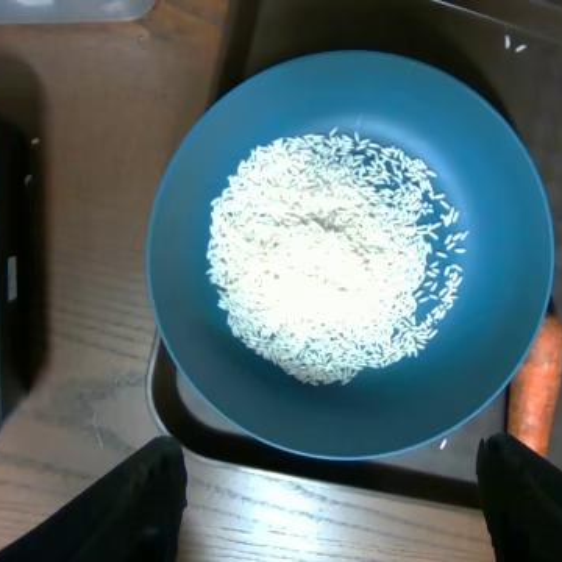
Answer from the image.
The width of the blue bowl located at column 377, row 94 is 20.5 cm.
